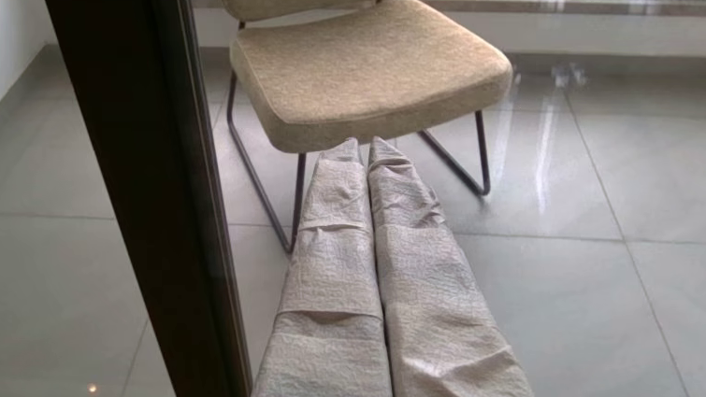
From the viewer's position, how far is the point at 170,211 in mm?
572

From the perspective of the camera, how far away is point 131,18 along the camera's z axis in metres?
0.442

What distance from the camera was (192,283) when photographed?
2.114ft

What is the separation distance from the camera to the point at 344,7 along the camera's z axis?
1703mm
